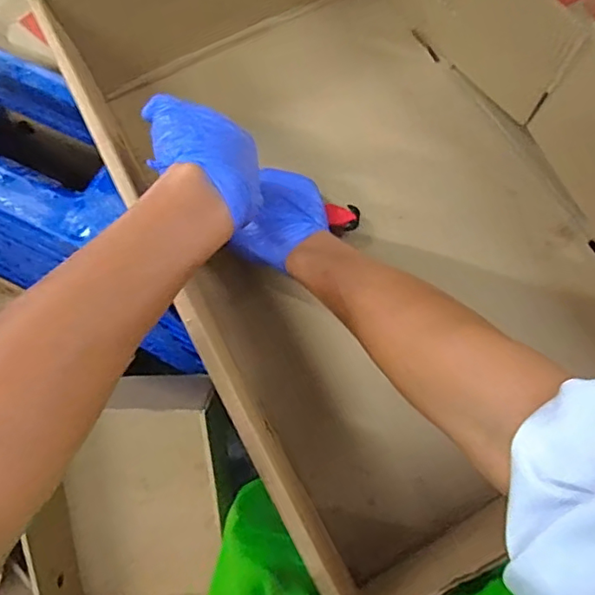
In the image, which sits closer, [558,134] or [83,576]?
[558,134]

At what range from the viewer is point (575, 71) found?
47.6 centimetres

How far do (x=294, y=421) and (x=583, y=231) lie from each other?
13.71 inches

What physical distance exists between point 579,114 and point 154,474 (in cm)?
109.3

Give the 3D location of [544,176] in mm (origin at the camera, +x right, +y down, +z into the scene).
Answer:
(264, -130, 559)

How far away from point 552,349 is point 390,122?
294 mm

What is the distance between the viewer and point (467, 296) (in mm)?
527

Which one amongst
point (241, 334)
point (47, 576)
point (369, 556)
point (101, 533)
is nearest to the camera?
point (369, 556)

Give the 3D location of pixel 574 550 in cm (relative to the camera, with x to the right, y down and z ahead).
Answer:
(10.8, 9.7, 21.1)

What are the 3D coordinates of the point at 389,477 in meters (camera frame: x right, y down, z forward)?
(0.082, 0.154, 0.475)

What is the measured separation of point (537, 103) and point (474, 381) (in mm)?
364

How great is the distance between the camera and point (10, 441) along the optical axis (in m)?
0.22

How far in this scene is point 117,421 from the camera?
3.837 feet

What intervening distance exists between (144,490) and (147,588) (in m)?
0.25

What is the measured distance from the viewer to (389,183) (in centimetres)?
56.4

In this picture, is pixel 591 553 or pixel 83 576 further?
pixel 83 576

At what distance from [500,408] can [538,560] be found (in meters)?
0.09

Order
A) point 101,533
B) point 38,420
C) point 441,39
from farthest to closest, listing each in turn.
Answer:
point 101,533 → point 441,39 → point 38,420

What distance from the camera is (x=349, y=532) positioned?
1.508ft

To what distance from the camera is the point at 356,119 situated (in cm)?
60.7

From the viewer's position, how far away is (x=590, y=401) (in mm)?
237

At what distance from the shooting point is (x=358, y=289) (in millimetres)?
387

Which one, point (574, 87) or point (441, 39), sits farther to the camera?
point (441, 39)
